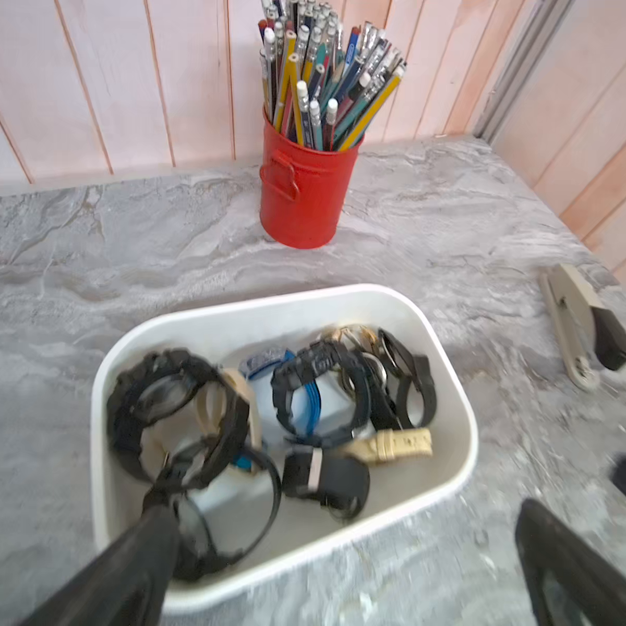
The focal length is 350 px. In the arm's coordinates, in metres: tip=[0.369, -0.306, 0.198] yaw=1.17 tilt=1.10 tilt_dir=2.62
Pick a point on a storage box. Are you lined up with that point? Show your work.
Storage box: pixel (224, 331)
Where the gripper would land, going straight down: (296, 552)
Offset right in the image ≈ -0.063 m
Offset up in the image ≈ 0.134 m
Image right, in the arm's axes = (cos(yaw), sin(yaw)) = (cos(1.17), sin(1.17)) = (0.390, 0.921)
Image up, in the arm's axes = (-sin(yaw), cos(yaw)) = (-0.921, 0.390)
Move = offset right × image right + offset up × image up = -0.063 × (0.390, 0.921) + 0.134 × (-0.921, 0.390) = (-0.148, -0.006) m
Goal = tip + move = (0.369, -0.306) + (-0.148, -0.006) = (0.221, -0.312) m
Length of the move = √((-0.148)² + (-0.006)²) = 0.148 m
Lined up (within 0.02 m)? 0.148 ≥ 0.02, so no
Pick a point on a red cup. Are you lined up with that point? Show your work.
Red cup: pixel (303, 177)
Where the gripper would land, going straight down: (296, 552)
Offset right in the image ≈ -0.017 m
Offset up in the image ≈ 0.265 m
Image right, in the arm's axes = (cos(yaw), sin(yaw)) = (cos(1.17), sin(1.17)) = (0.390, 0.921)
Image up, in the arm's axes = (-sin(yaw), cos(yaw)) = (-0.921, 0.390)
Move = offset right × image right + offset up × image up = -0.017 × (0.390, 0.921) + 0.265 × (-0.921, 0.390) = (-0.251, 0.088) m
Goal = tip + move = (0.369, -0.306) + (-0.251, 0.088) = (0.118, -0.218) m
Length of the move = √((-0.251)² + 0.088²) = 0.266 m
Lined up (within 0.02 m)? 0.266 ≥ 0.02, so no
